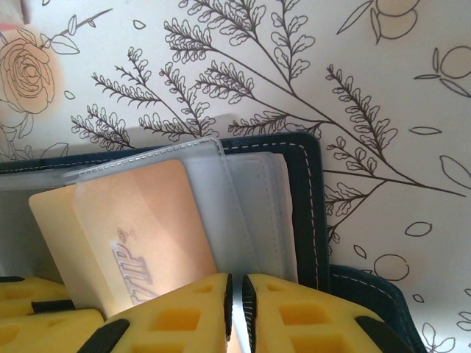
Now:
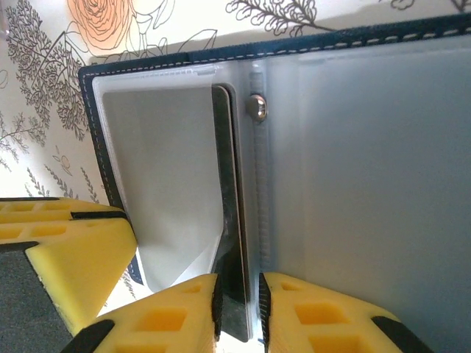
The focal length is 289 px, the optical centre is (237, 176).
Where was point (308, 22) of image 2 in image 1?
[126, 144]
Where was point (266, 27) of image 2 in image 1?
[101, 145]
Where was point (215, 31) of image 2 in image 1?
[66, 144]
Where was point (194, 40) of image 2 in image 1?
[52, 150]
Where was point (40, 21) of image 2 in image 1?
out of view
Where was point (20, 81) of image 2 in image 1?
out of view
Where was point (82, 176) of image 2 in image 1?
out of view
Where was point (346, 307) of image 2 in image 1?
on the gripper
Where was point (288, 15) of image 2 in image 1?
[113, 138]
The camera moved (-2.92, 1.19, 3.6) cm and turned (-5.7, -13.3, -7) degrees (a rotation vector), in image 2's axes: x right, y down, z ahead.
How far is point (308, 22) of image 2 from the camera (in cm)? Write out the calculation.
In image 1: (126, 144)
Lens distortion: small
Without the rotation = (126, 144) rotated by (5.7, 13.3, 7) degrees = (203, 108)
Shift in x = 203 − 308 = -105 px
Pixels from centre = 203 − 237 = -34 px
Depth = (focal length × move right − pixels from centre × move ahead) / shift = (289 × (-2.92) − (-34) × 3.6) / (-105) = (-843.88 − (-122.4)) / (-105) = -721.48 / (-105) = 6.9 cm
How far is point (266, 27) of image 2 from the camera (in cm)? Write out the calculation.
In image 1: (101, 145)
Lens distortion: small
Without the rotation = (101, 145) rotated by (5.7, 13.3, 7) degrees = (180, 107)
Shift in x = 180 − 266 = -86 px
Pixels from centre = 180 − 237 = -57 px
Depth = (focal length × move right − pixels from centre × move ahead) / shift = (289 × (-2.92) − (-57) × 3.6) / (-86) = (-843.88 − (-205.2)) / (-86) = -638.68 / (-86) = 7.4 cm
